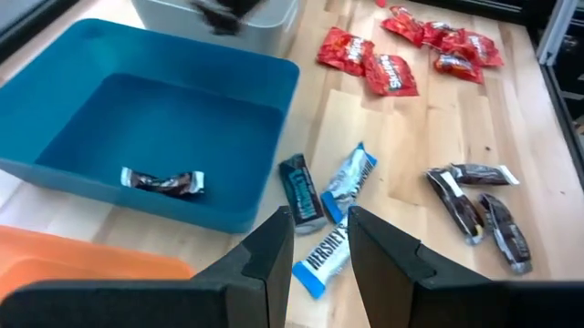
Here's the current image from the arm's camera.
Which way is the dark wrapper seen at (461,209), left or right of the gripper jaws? right
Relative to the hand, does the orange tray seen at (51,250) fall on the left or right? left
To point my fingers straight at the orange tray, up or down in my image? down
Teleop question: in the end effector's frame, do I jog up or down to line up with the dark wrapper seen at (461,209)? down
